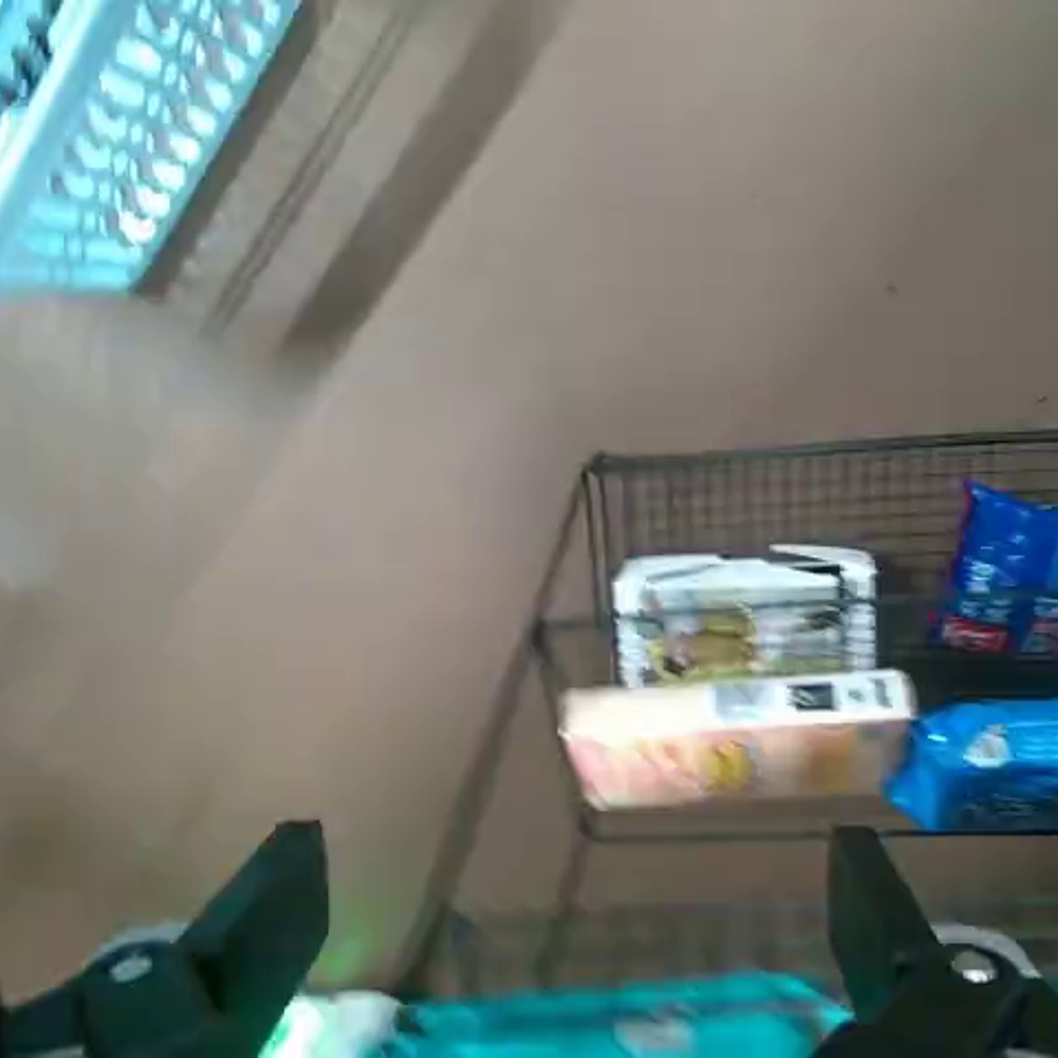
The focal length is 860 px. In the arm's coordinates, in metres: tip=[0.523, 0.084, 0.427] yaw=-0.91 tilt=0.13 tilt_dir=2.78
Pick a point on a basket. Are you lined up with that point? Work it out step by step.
Basket: pixel (78, 115)
Where the gripper would land: (689, 500)
Offset right in the picture ≈ -0.279 m
Offset up in the picture ≈ 0.205 m
Picture right, in the arm's axes = (cos(yaw), sin(yaw)) = (cos(-0.91), sin(-0.91)) = (0.614, -0.790)
Picture up, in the arm's axes = (-sin(yaw), cos(yaw)) = (0.790, 0.614)
Move = offset right × picture right + offset up × picture up = -0.279 × (0.614, -0.790) + 0.205 × (0.790, 0.614) = (-0.009, 0.346) m
Target = tip + move = (0.523, 0.084) + (-0.009, 0.346) = (0.514, 0.430) m
Length of the move = √((-0.009)² + 0.346²) = 0.346 m
Lined up (within 0.02 m)? 0.346 ≥ 0.02, so no
